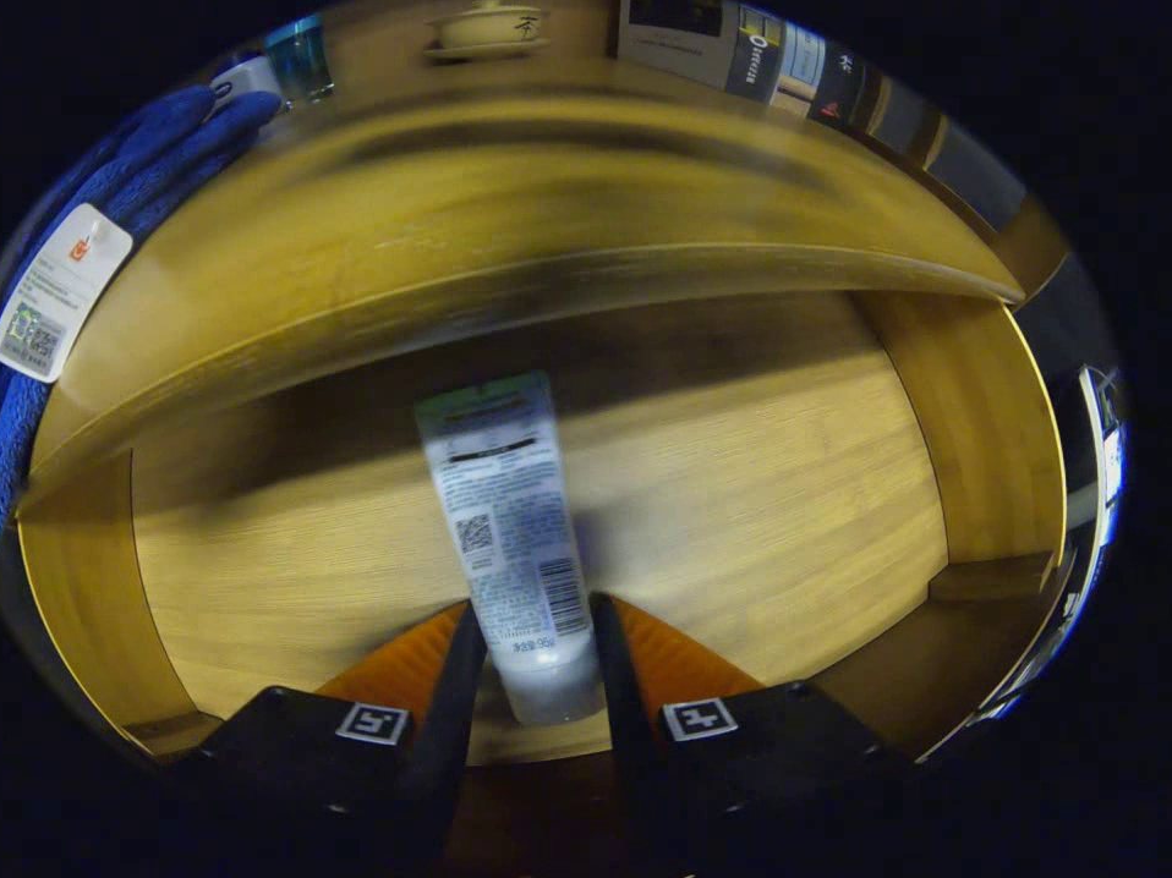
The white tube near x=489, y=433 measures 1.4 inches across.
From where the picture was taken, the white tube near x=489, y=433 is about 4.9 inches away.
